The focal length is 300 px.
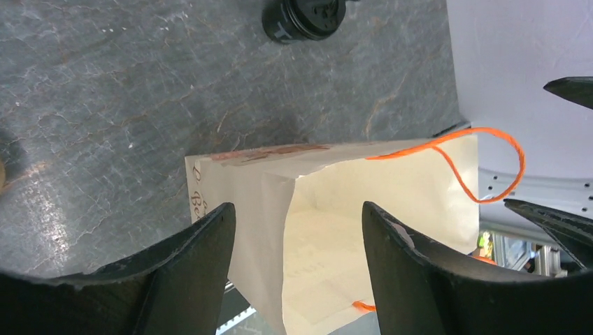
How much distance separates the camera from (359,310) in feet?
0.74

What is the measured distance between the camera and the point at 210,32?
0.40 m

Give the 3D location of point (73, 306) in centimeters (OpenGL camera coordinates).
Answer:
(-3.5, -2.2, -4.6)

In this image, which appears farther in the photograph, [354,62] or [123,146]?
[354,62]

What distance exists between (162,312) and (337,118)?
49.6cm

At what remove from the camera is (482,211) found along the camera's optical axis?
84.1cm

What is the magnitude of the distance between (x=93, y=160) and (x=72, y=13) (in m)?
0.16

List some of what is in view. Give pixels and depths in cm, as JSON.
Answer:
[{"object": "black cup", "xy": [304, 15], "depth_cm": 36.2}]

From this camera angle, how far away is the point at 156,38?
367 millimetres

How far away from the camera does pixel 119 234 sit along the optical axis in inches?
14.17

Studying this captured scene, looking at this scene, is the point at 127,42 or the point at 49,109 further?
the point at 127,42

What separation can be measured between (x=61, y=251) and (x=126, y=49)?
240 mm

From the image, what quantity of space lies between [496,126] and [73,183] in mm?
858

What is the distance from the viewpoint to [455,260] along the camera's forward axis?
77 mm

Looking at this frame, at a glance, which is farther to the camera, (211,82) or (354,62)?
(354,62)

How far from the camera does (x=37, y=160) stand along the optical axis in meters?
0.31

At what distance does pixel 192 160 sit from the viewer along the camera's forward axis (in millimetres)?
377

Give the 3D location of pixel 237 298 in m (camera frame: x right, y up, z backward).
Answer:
(-0.095, -0.194, -0.450)
